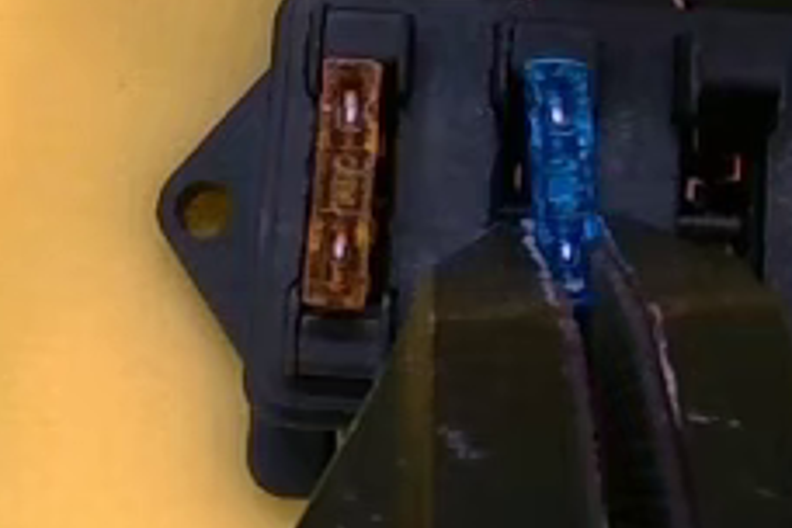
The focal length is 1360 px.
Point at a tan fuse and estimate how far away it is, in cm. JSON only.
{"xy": [352, 126], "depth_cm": 10.5}
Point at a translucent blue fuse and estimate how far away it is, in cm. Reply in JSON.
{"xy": [561, 92], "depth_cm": 10.6}
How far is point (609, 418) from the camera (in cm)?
7.9
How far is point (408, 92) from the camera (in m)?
0.107
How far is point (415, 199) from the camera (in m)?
0.106
